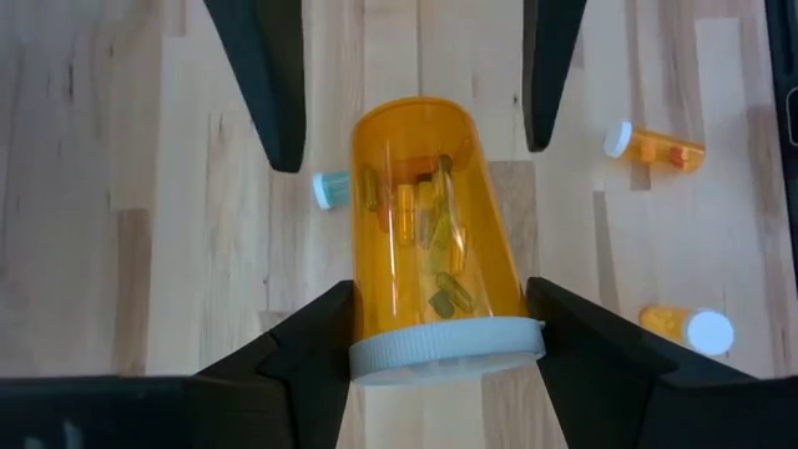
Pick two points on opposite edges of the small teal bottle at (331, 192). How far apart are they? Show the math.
Physical size ≈ 2.8 cm
Edge pixels: (331, 172), (331, 208)
Size in pixels = 208 − 172 = 36 px
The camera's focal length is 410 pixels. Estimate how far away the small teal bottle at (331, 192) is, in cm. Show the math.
Distance from the camera = focal length × physical size ÷ size in pixels = 410 × 2.8 ÷ 36 = 31.9 cm
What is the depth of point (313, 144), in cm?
32.9
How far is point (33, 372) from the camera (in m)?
0.323
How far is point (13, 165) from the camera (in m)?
0.342
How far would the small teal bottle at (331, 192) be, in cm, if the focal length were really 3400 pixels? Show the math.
Distance from the camera = focal length × physical size ÷ size in pixels = 3400 × 2.8 ÷ 36 = 264.4 cm
